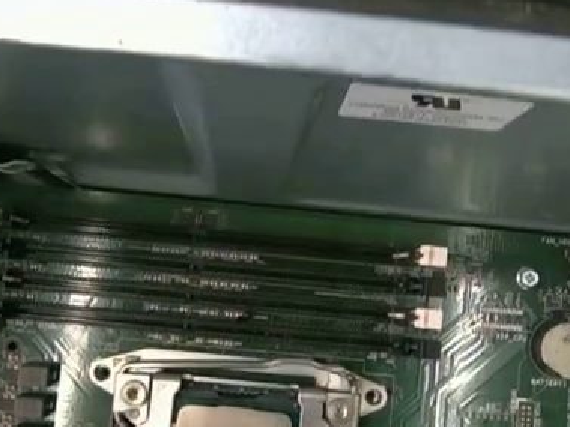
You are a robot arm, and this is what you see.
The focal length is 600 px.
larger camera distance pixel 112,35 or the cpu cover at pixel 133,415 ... The cpu cover at pixel 133,415.
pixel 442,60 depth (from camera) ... 0.064 m.
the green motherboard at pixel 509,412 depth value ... 0.208 m.
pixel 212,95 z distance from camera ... 0.109 m.
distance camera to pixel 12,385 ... 0.195 m.
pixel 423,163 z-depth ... 0.142 m.
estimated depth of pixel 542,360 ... 0.206 m.
